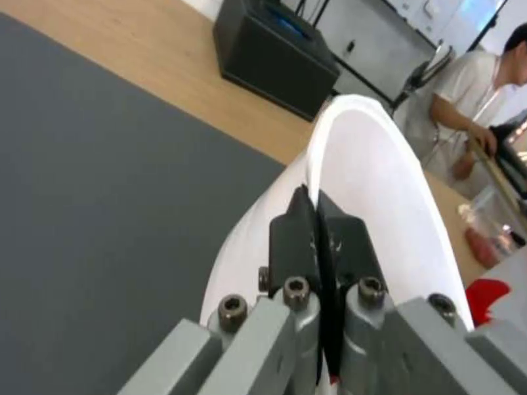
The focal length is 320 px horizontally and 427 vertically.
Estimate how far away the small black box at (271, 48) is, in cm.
56.4
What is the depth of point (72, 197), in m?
0.283
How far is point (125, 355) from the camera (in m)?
0.246
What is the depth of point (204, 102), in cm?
47.7
